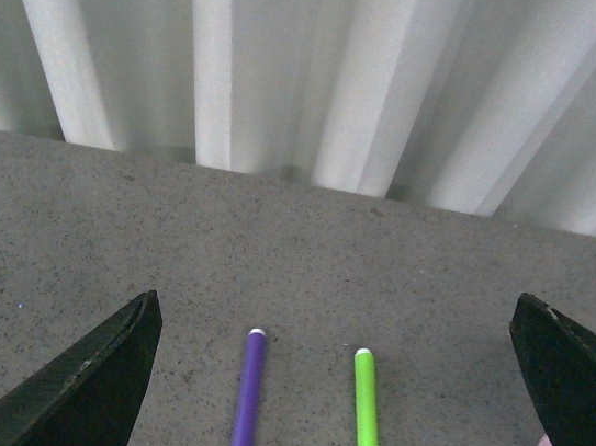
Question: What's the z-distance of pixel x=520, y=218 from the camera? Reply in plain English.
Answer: It's roughly 57.9 cm from the lens.

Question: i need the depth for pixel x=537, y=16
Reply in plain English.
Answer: Maybe 37.5 cm.

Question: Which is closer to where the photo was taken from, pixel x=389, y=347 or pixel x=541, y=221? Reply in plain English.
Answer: Pixel x=389, y=347 is closer.

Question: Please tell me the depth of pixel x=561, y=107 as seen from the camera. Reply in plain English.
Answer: It's 42.9 cm away.

